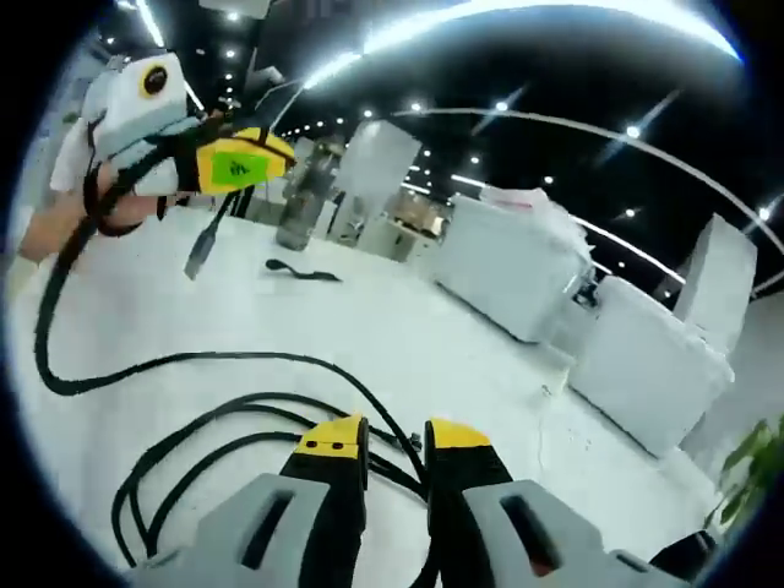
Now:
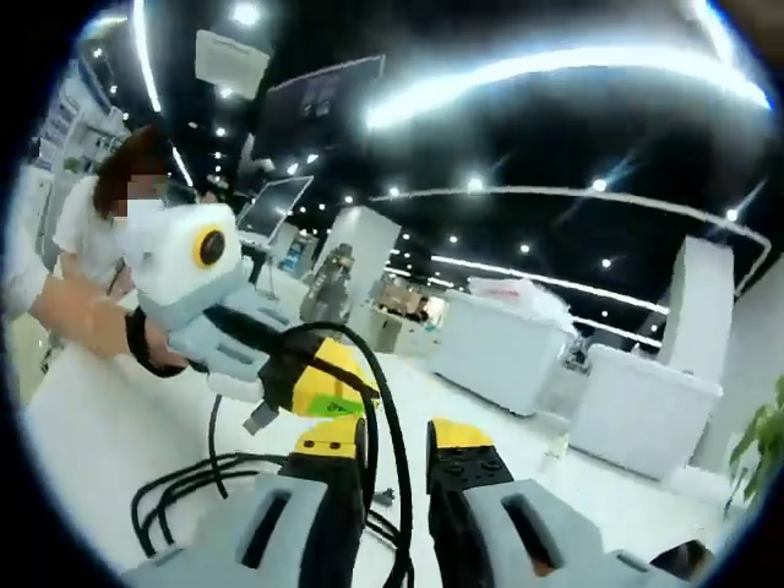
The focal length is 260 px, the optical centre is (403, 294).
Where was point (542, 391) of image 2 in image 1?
[547, 319]
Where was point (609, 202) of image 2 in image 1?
[642, 154]
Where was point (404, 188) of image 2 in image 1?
[424, 104]
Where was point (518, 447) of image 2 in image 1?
[514, 376]
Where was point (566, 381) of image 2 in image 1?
[574, 315]
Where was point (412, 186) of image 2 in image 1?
[431, 103]
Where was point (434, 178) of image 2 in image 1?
[454, 97]
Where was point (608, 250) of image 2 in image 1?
[633, 201]
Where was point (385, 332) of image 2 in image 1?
[398, 247]
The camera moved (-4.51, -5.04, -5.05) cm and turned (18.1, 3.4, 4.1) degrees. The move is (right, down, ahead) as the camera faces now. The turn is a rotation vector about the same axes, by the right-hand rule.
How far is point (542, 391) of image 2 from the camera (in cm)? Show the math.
Same point in image 1: (547, 319)
Lens distortion: too large to triangulate
Depth by eye ≈ 62.1 cm
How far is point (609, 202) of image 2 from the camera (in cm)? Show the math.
Same point in image 1: (642, 154)
Lens distortion: too large to triangulate
Depth by eye ≈ 229.3 cm
